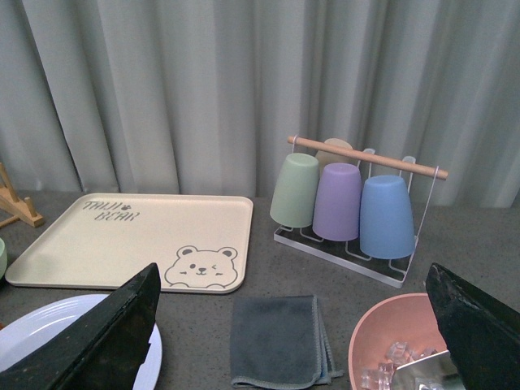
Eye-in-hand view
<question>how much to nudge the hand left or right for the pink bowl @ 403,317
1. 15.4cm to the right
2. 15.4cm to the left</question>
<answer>1</answer>
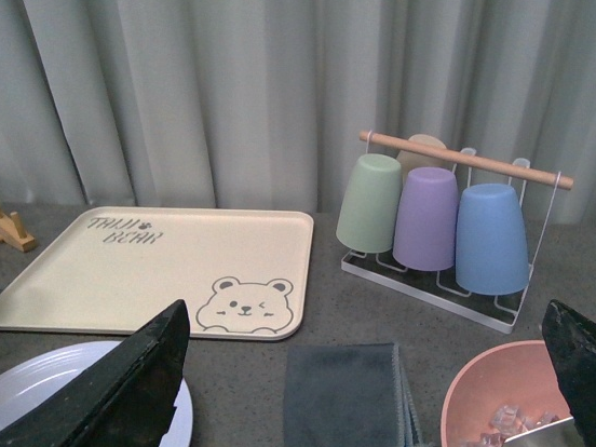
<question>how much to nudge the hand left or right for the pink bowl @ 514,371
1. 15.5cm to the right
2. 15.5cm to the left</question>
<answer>1</answer>
